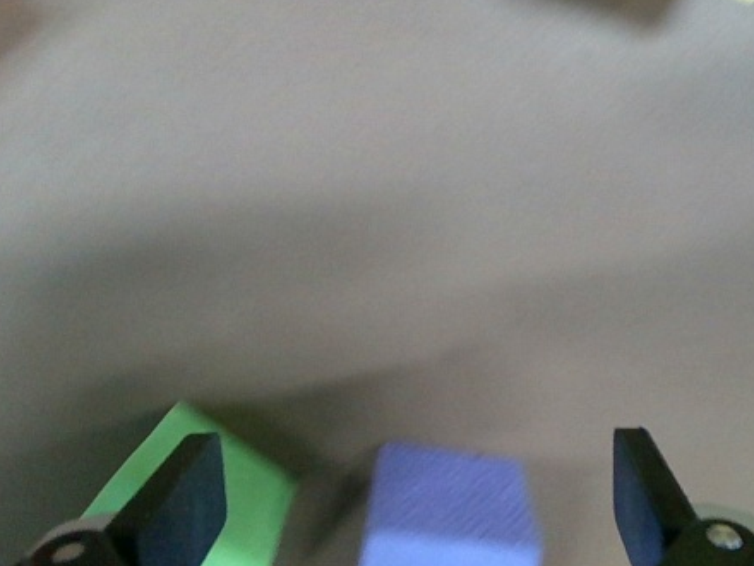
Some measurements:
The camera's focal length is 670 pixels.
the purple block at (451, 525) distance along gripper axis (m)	0.058
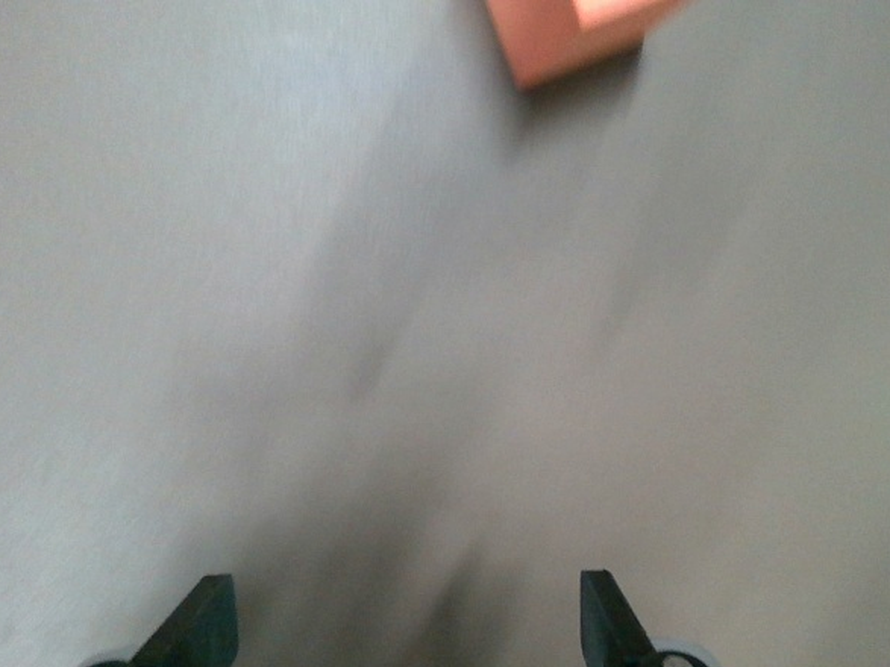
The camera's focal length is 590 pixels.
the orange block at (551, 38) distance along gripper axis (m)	0.048
